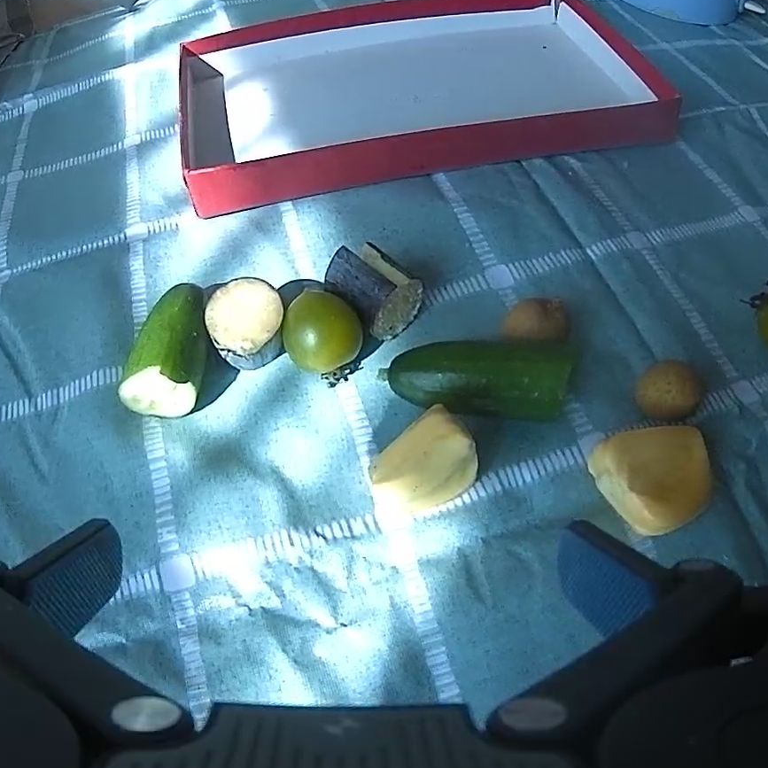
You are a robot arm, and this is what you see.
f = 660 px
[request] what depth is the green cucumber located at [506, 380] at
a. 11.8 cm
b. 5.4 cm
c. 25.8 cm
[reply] c
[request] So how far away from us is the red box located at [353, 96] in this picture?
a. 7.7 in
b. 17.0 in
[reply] b
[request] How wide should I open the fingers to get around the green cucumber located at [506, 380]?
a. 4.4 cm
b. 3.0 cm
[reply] b
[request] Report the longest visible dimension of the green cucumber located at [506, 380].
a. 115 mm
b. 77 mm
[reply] b
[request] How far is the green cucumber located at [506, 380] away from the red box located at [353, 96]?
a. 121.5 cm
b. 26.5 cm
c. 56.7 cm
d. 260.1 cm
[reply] b
